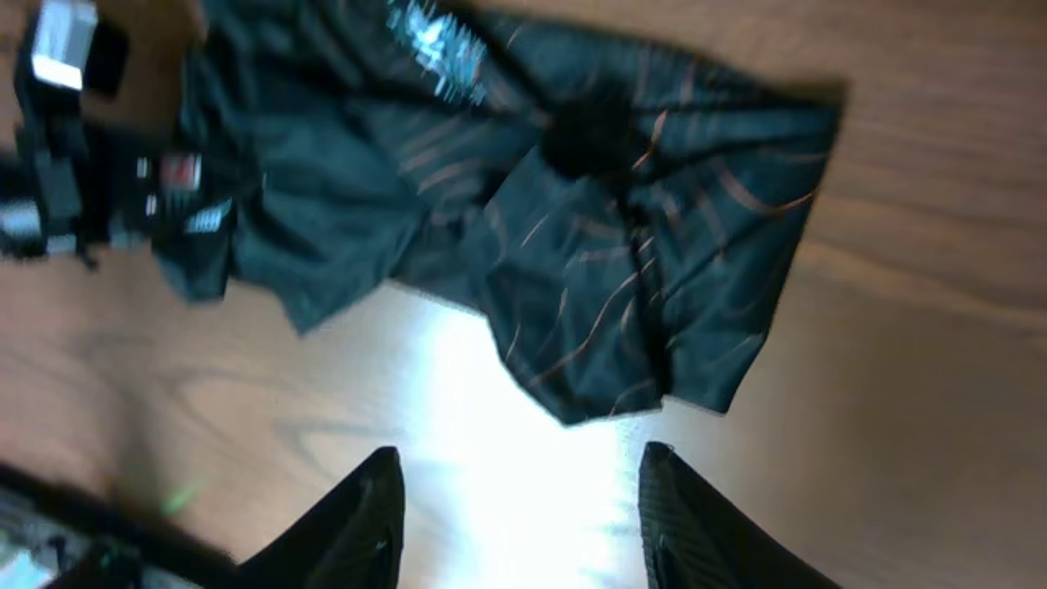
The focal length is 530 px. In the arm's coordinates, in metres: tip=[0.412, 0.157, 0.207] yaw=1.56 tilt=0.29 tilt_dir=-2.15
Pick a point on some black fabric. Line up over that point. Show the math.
Black fabric: at (583, 198)
Where the gripper would land: (612, 259)
Error right in the picture ≈ -0.016 m
Error up in the picture ≈ 0.031 m
Picture right, in the arm's axes = (cos(yaw), sin(yaw)) = (cos(1.56), sin(1.56)) = (0.011, 1.000)
Picture up, in the arm's axes = (-sin(yaw), cos(yaw)) = (-1.000, 0.011)
Move = error right × picture right + error up × picture up = -0.016 × (0.011, 1.000) + 0.031 × (-1.000, 0.011) = (-0.031, -0.016) m
New position = tip + move = (0.412, 0.157) + (-0.031, -0.016) = (0.381, 0.141) m
Length of the move = √((-0.031)² + (-0.016)²) = 0.035 m
Lined up to begin with (within 0.02 m)? 0.035 ≥ 0.02, so no
